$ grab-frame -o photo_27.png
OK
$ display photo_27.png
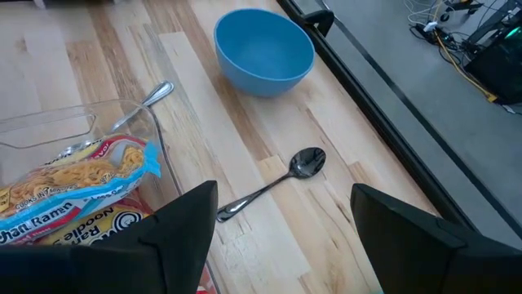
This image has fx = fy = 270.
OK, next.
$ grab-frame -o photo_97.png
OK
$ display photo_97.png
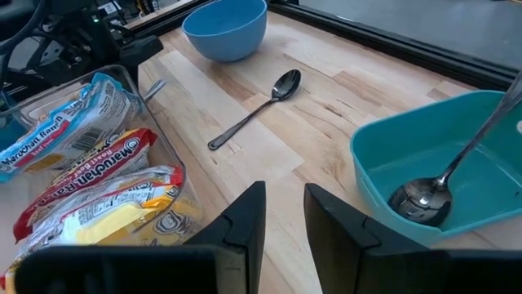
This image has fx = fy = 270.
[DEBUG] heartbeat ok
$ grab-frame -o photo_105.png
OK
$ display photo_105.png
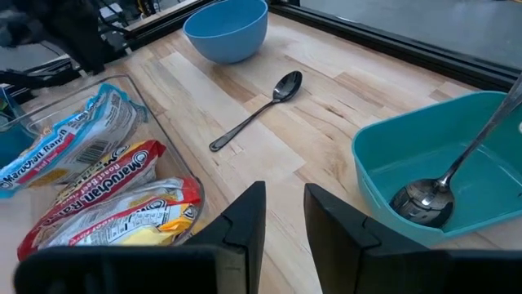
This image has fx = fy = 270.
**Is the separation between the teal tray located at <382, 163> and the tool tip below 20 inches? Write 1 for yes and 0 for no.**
1

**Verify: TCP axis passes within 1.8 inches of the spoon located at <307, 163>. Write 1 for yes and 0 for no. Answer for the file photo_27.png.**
0

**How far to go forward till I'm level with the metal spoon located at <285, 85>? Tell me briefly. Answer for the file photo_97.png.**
Roughly 11.5 inches.

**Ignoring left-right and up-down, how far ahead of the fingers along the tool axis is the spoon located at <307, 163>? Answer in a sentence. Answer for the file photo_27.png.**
That'd be 9.2 inches.

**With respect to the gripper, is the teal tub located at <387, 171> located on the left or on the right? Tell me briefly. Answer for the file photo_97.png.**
Easy: right.

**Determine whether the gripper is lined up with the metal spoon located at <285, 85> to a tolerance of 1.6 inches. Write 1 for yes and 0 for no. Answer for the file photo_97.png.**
1

